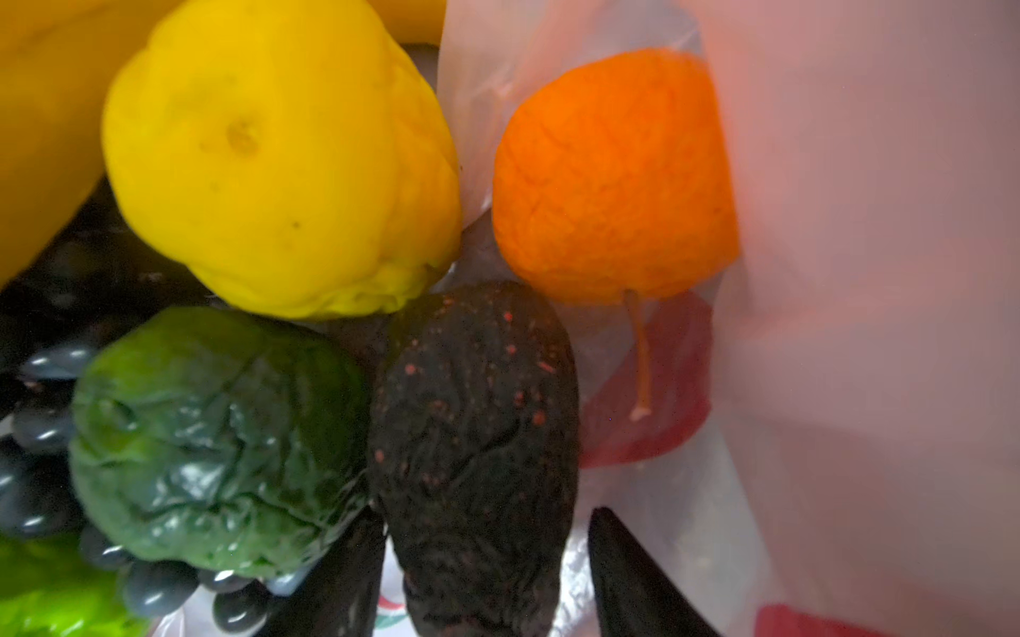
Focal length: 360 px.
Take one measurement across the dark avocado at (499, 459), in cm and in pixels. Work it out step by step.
Physical span: about 4.3 cm
Endpoints: (368, 459), (577, 459)
Apparent span = 577 - 368 = 209 px
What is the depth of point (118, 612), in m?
0.110
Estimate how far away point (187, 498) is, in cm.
6.7
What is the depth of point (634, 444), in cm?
11.2
